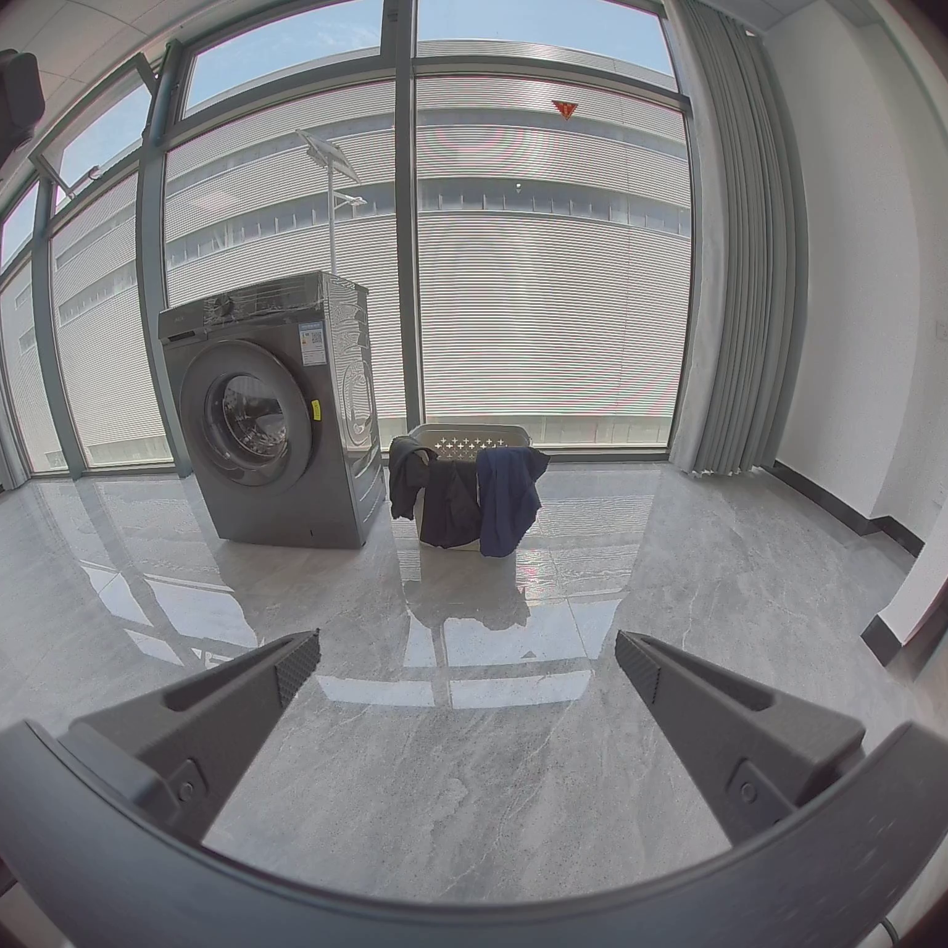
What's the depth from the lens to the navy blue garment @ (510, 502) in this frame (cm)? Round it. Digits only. 85
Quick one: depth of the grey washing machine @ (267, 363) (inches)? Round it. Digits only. 29
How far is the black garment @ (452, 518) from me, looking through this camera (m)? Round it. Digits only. 0.92
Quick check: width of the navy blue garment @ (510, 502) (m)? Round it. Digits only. 0.16
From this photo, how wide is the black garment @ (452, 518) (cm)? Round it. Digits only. 16
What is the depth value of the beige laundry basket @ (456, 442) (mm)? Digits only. 1131
